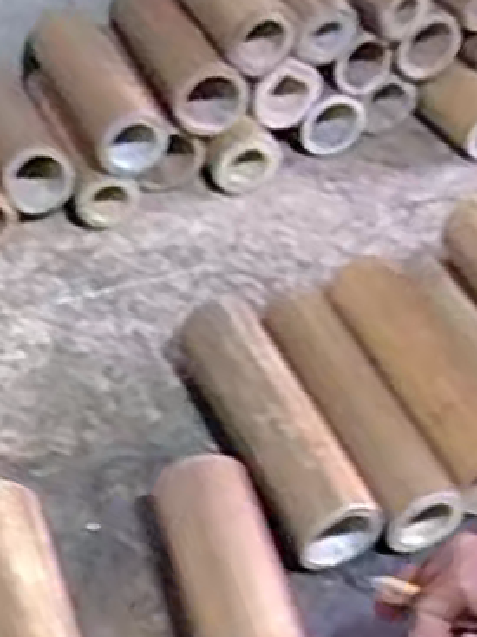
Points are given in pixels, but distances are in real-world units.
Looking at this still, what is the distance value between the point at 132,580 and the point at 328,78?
46.2 cm

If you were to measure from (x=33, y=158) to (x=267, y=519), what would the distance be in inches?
14.43

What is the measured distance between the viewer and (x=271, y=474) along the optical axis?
0.661 meters

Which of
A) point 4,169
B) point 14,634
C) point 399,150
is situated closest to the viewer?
point 14,634

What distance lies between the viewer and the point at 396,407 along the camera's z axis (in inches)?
27.10

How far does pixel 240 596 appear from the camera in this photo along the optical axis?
0.601 metres

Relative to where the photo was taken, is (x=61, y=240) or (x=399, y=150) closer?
(x=61, y=240)

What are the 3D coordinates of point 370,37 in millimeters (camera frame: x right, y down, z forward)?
(105, -223, 920)

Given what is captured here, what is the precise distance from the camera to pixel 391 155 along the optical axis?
96.2 centimetres

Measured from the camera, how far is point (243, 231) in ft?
2.897

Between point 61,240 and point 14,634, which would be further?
point 61,240

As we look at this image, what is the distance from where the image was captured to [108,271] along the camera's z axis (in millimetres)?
842

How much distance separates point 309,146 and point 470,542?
519mm

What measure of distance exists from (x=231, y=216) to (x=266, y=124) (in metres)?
0.081

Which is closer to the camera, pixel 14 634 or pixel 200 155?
pixel 14 634

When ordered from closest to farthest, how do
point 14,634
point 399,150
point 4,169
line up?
point 14,634, point 4,169, point 399,150

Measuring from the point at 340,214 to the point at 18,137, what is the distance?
0.255 m

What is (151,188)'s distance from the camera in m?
0.917

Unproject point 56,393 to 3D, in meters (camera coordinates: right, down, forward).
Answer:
(-0.118, 0.048, 0.752)

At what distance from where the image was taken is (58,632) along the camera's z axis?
1.869 feet

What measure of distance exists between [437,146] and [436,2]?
0.126 m

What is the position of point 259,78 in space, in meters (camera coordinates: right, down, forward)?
(0.016, -0.186, 0.896)

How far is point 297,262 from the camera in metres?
0.854
